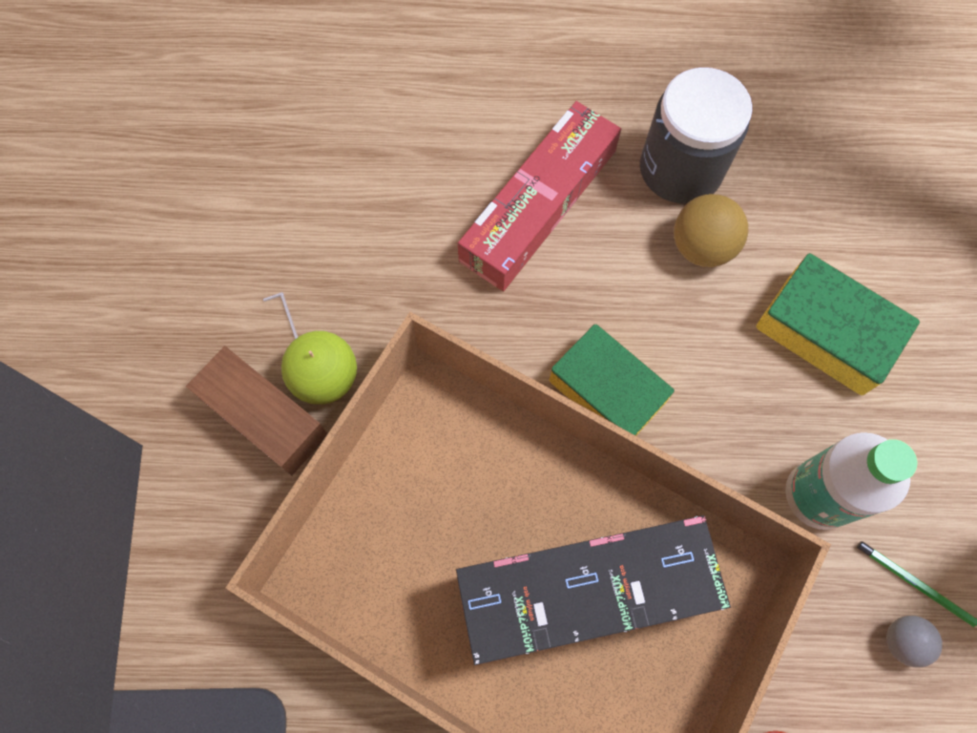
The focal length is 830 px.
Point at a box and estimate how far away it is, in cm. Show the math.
Location: (538, 196)
Opposite edges: (476, 272), (601, 115)
Size in the image = √((601 − 476)² + (272 − 115)²) = 201 px
Actual size ≈ 19.7 cm
Distance = focal length × actual size ÷ size in the image = 830 × 19.7 ÷ 201 = 81.3 cm
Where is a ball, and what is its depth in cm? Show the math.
Location: (914, 641)
Opposite edges: (903, 662), (925, 619)
Size in the image = √((925 − 903)² + (662 − 619)²) = 48 px
Actual size ≈ 3.7 cm
Distance = focal length × actual size ÷ size in the image = 830 × 3.7 ÷ 48 = 64.0 cm
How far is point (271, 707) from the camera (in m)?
0.65
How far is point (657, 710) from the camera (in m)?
0.66
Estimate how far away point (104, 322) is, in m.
0.77
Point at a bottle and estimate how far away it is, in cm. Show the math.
Location: (851, 481)
Opposite edges: (838, 441), (865, 518)
Size in the image = √((865 − 838)² + (518 − 441)²) = 82 px
Actual size ≈ 6.0 cm
Distance = focal length × actual size ÷ size in the image = 830 × 6.0 ÷ 82 = 60.7 cm
